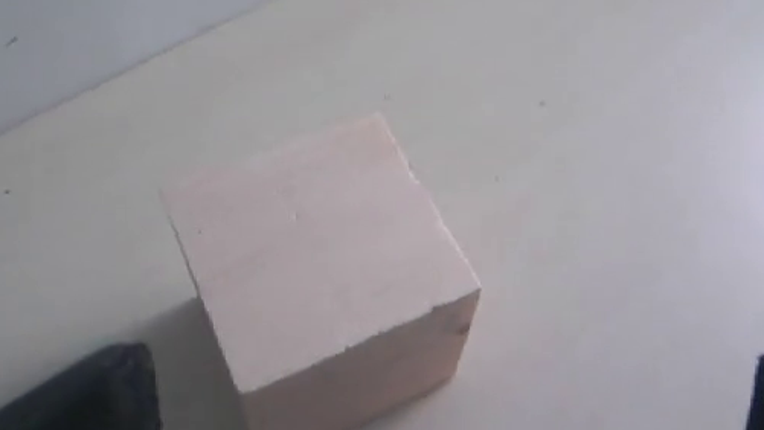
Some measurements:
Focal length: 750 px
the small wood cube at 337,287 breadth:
0.078 metres.
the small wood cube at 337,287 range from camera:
0.229 metres.
